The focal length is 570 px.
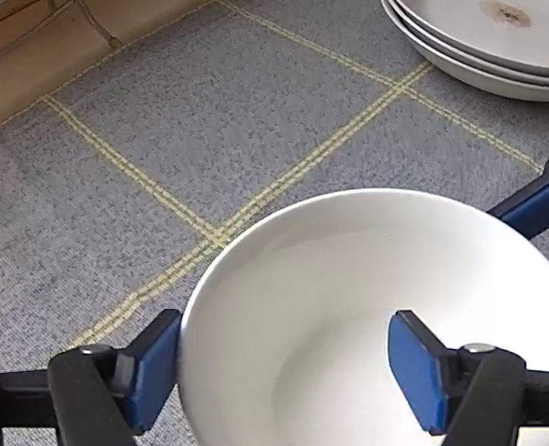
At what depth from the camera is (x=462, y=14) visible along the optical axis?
36.0 centimetres

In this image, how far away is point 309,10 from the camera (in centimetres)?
38.3

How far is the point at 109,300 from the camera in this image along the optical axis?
24.2cm

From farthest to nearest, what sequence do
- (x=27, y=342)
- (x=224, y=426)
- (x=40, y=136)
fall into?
(x=40, y=136)
(x=27, y=342)
(x=224, y=426)

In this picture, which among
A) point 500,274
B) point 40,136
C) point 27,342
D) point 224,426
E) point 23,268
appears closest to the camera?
point 224,426

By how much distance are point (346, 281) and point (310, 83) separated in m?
0.188

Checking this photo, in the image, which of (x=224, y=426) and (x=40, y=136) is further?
(x=40, y=136)

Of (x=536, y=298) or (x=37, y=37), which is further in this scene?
(x=37, y=37)

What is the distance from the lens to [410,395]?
122 millimetres

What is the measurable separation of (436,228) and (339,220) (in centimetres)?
3.0

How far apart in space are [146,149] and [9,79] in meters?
0.130

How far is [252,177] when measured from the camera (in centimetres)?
28.6

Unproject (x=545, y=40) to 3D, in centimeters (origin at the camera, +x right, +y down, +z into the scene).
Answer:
(18.8, -12.4, 34.8)

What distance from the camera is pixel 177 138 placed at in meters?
0.305

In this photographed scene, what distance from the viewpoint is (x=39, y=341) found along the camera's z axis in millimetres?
229

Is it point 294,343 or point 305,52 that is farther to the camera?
point 305,52

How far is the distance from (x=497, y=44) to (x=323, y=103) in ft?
0.429

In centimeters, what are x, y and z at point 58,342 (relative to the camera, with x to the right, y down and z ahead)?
(-9.3, 5.2, 22.9)

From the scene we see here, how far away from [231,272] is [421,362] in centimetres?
6.0

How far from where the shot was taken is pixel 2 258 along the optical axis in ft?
0.832

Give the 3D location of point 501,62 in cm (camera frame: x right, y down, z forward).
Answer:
(12.1, -8.5, 27.8)

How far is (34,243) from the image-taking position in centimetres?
26.0

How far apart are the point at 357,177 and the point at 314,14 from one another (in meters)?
0.157
